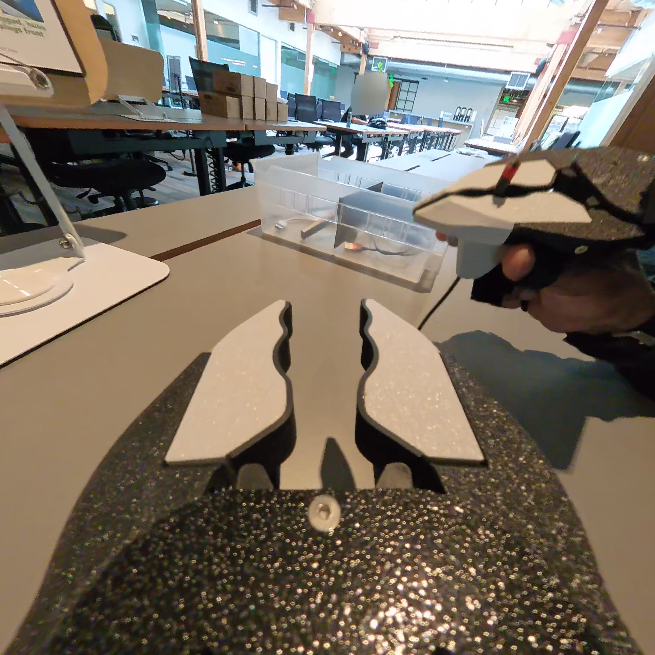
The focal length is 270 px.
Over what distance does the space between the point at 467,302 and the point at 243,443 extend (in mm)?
369

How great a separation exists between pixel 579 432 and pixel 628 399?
91mm

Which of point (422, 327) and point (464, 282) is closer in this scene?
point (422, 327)

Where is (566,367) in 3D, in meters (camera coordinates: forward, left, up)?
(0.286, -0.249, -0.042)

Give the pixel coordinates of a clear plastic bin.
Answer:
(294, 184)

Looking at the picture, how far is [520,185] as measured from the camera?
6.67 inches

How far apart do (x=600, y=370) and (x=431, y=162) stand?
5.511 feet

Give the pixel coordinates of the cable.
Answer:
[439,301]

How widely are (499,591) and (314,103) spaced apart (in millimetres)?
5877

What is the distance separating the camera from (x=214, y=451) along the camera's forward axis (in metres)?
0.063

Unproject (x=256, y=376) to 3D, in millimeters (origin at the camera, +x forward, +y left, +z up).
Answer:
(83, 22, -15)

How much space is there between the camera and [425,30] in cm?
498.3

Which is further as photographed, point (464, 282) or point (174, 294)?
point (464, 282)

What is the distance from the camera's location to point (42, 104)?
0.834 feet

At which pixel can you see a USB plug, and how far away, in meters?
[351,246], 0.399 meters

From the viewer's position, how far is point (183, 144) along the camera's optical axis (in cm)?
160.2

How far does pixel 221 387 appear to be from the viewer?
0.259 feet

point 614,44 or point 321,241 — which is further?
point 614,44

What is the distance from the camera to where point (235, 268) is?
353mm

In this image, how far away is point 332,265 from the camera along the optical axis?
395 millimetres

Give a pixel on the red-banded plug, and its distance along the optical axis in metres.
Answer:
(508, 173), 0.160 metres
